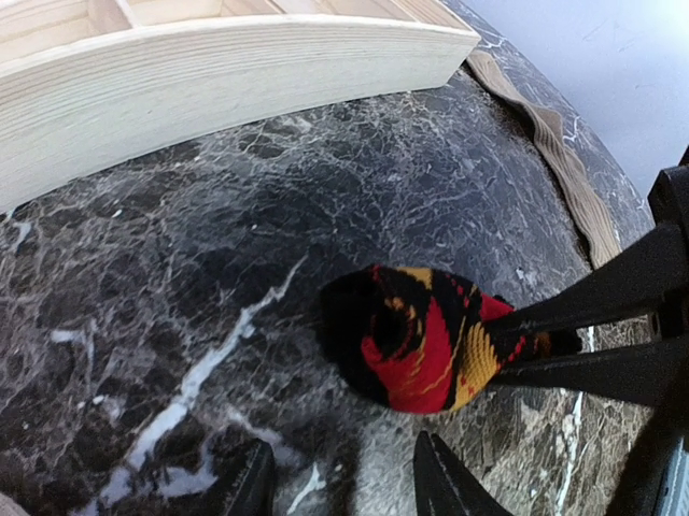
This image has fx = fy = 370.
Q1. If this photo were rotated 360 degrees, which side would the wooden tray near (111,81) be on, left or right? Return JSON.
A1. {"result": "left"}

Q2. Suppose someone pokes the tan ribbed sock near (589,212) so it slides left in the picture; does it go toward the centre or away from the centre of the frame? Return JSON.
A2. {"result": "toward the centre"}

